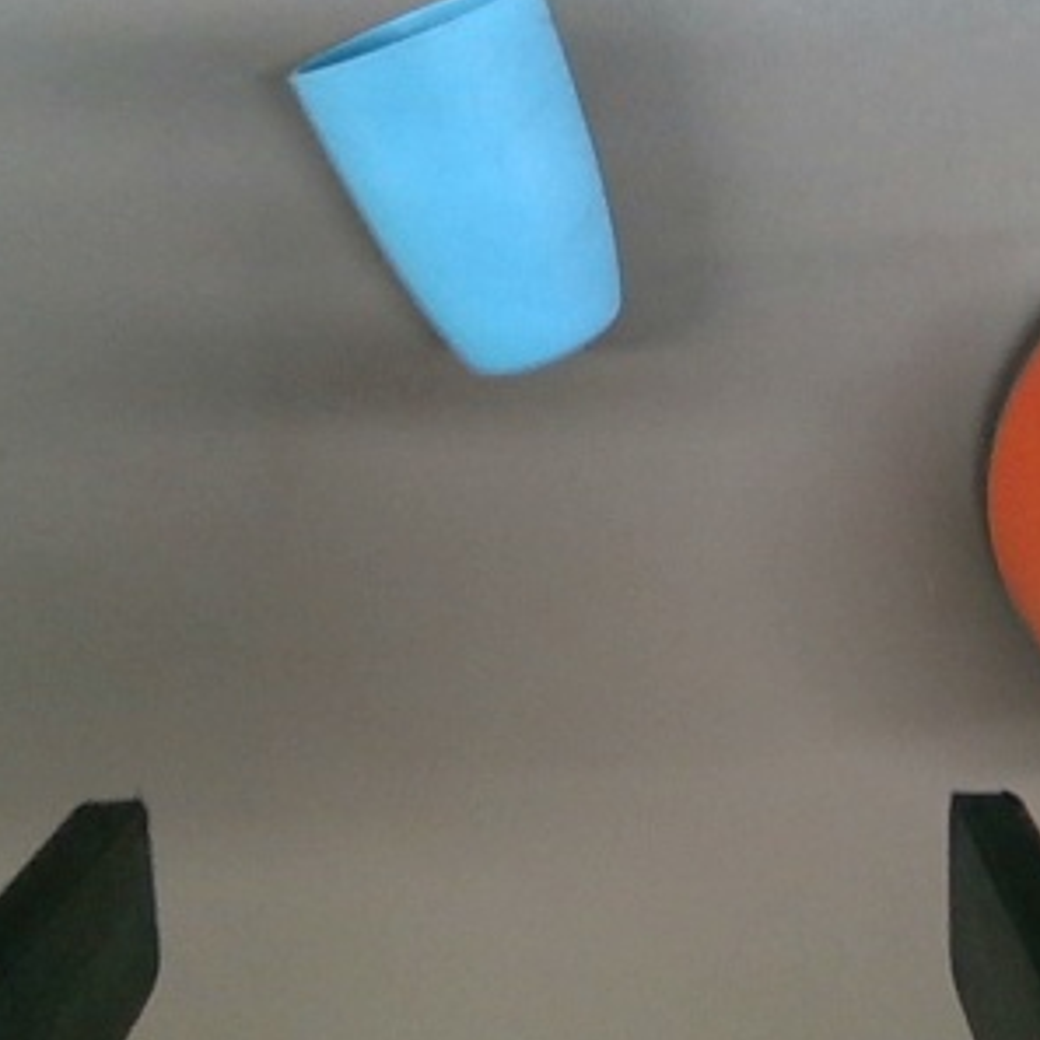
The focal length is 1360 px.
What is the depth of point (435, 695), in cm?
50.0
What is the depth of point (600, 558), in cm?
48.3
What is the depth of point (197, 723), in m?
0.505
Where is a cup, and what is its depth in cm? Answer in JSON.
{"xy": [449, 124], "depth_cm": 37.3}
